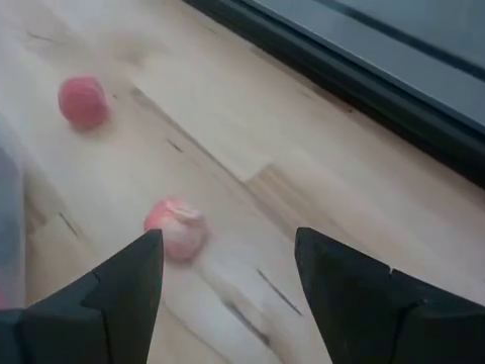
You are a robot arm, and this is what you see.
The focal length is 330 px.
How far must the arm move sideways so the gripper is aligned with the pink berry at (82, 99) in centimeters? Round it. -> Left 9cm
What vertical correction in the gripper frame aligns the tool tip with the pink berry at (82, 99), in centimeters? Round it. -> Up 3cm
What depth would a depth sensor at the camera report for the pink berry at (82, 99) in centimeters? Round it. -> About 21cm
